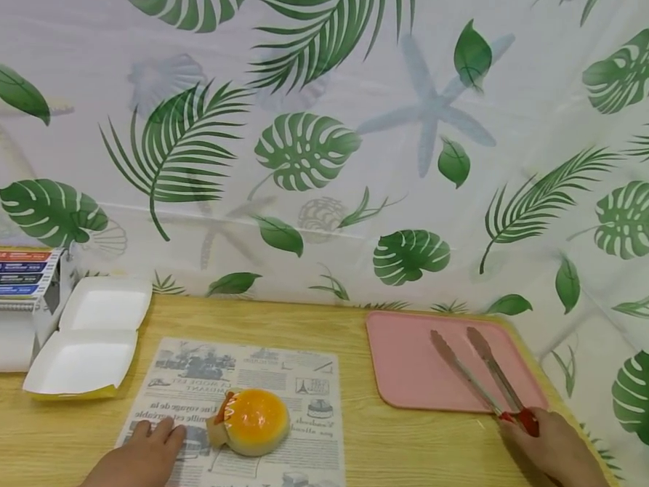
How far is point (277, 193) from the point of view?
586 mm

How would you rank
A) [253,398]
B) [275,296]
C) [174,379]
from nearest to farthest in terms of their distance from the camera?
[253,398]
[174,379]
[275,296]

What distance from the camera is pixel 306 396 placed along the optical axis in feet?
1.923

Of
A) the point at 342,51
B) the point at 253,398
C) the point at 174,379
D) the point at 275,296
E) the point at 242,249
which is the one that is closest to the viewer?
the point at 342,51

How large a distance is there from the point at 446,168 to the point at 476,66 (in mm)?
154

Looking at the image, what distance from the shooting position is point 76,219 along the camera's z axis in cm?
59.5

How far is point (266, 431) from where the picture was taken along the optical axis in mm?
501

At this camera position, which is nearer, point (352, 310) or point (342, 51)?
point (342, 51)

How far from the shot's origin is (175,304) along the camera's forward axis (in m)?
0.694

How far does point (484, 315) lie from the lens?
84.9cm

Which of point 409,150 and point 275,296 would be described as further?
point 275,296

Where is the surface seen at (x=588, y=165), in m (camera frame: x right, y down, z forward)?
(0.431, -0.141, 0.621)

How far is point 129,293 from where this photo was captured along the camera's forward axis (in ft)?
2.178

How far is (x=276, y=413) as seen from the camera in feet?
1.686

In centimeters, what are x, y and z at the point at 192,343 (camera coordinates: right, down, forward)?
(-22.3, 18.7, 63.2)

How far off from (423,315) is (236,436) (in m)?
0.463

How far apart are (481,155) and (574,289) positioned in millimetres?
338

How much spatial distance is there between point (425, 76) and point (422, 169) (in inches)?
5.71

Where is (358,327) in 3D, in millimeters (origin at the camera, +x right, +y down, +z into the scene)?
(65, 181, 734)

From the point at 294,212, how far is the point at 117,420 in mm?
410

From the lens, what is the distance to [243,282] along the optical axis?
695 mm

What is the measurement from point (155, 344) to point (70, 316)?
14.0cm

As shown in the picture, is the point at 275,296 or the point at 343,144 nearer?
the point at 343,144
